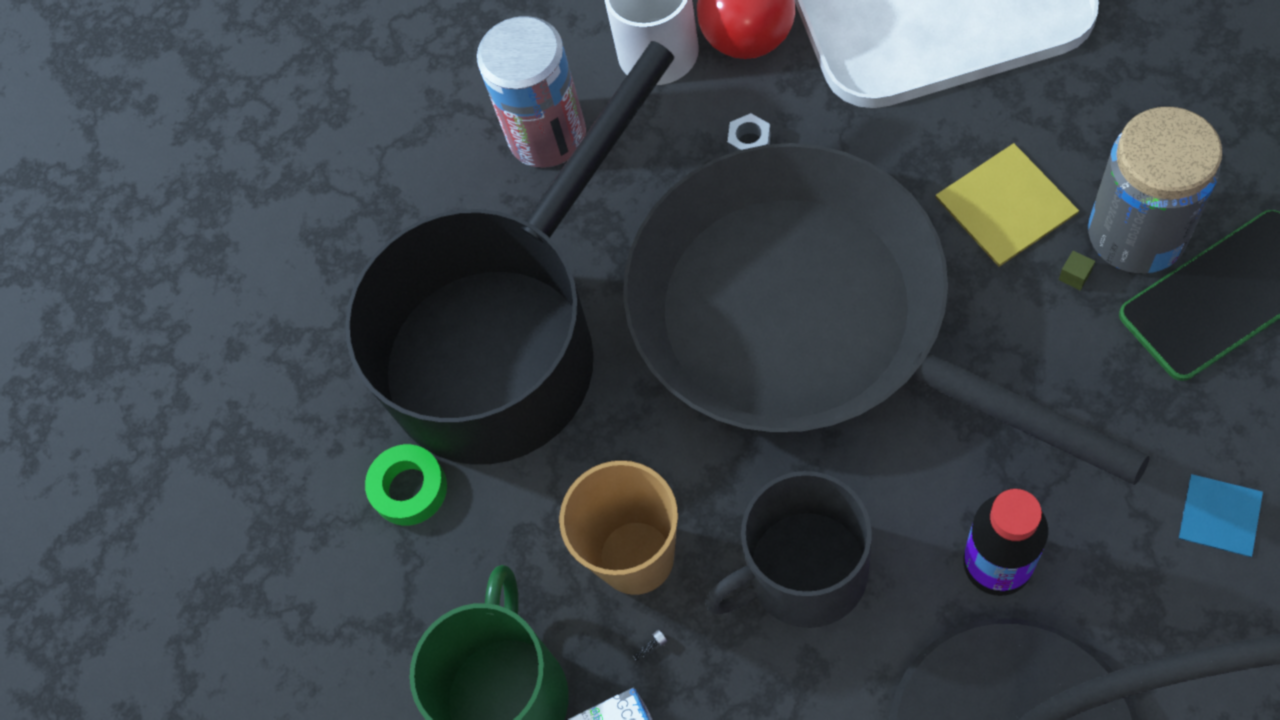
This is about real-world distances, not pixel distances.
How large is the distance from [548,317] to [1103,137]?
46.0cm

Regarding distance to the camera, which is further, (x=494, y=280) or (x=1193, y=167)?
(x=494, y=280)

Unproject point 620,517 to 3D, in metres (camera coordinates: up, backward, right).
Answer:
(-0.114, -1.047, -0.014)

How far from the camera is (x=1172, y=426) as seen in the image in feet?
3.42

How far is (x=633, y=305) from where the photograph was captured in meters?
1.09

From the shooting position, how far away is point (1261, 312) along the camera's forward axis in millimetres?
1061

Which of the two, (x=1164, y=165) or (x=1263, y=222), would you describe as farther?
(x=1263, y=222)

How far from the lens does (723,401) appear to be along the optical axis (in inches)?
42.86

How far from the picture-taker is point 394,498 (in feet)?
3.59

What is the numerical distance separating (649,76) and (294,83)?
36.0cm

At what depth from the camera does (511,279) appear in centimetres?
115.3

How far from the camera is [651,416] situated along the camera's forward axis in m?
1.09

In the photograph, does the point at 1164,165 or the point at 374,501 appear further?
the point at 374,501

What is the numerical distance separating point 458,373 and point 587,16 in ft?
1.14

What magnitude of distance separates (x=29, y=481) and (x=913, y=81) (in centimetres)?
77.3

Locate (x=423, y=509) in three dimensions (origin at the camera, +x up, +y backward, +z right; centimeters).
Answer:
(-11.0, -106.7, -15.9)

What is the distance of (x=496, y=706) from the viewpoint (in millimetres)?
1016
